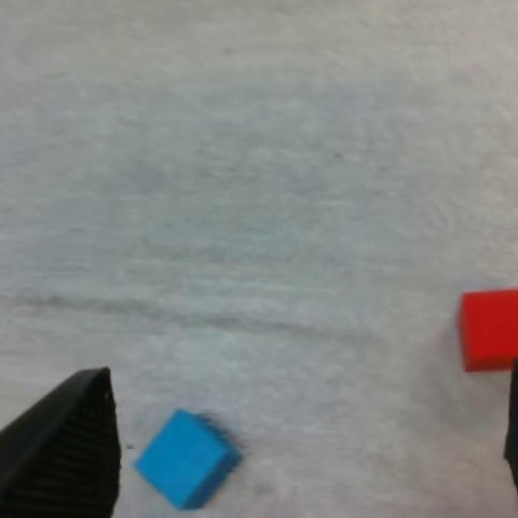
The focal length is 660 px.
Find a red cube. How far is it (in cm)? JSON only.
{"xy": [501, 329], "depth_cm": 36.4}
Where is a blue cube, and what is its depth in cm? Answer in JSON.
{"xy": [186, 459], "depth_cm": 37.2}
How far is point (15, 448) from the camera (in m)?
0.083
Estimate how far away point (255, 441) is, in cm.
40.3
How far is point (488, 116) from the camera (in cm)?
45.7
